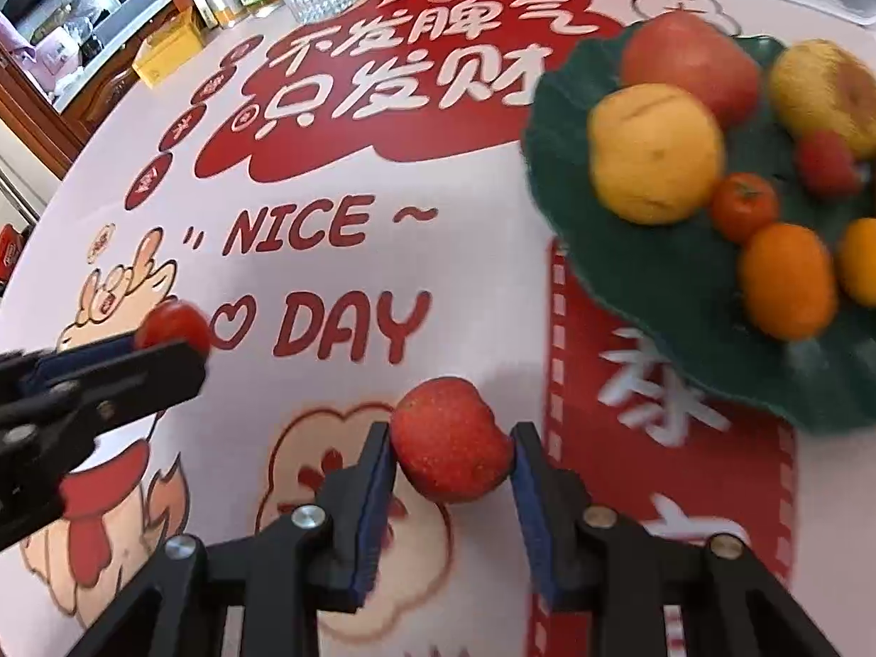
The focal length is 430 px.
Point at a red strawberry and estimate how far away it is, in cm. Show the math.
Pixel: (449, 437)
Opposite edges: (411, 389), (484, 495)
Size in pixels = √((484 − 411)² + (495 − 389)²) = 129 px
Real size ≈ 3.3 cm
Depth = focal length × real size ÷ size in pixels = 430 × 3.3 ÷ 129 = 11.0 cm
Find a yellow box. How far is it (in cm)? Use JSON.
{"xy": [167, 46], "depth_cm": 39.7}
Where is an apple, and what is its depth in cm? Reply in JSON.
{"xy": [692, 64], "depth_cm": 13.3}
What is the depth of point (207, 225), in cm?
23.2
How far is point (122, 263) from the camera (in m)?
0.246
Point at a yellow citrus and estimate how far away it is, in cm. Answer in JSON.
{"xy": [654, 153], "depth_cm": 12.4}
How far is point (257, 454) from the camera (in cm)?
15.9
